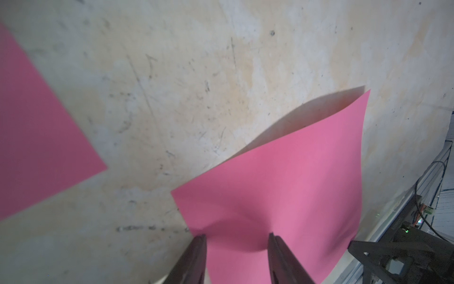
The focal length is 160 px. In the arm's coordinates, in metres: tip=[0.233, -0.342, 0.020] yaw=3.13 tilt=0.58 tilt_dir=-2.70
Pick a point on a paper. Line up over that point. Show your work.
Paper: at (287, 189)
Where the gripper would land: (227, 233)
Error right in the picture ≈ 0.050 m
Error up in the picture ≈ 0.017 m
Picture right, in the arm's axes = (cos(yaw), sin(yaw)) = (cos(3.13), sin(3.13)) = (-1.000, 0.012)
Picture up, in the arm's axes = (-sin(yaw), cos(yaw)) = (-0.012, -1.000)
Move = error right × picture right + error up × picture up = 0.050 × (-1.000, 0.012) + 0.017 × (-0.012, -1.000) = (-0.050, -0.016) m
New position = tip + move = (0.233, -0.342) + (-0.050, -0.016) = (0.183, -0.358) m
Length of the move = √((-0.050)² + (-0.016)²) = 0.052 m
Lined up before moving (within 0.02 m)? 0.052 ≥ 0.02, so no
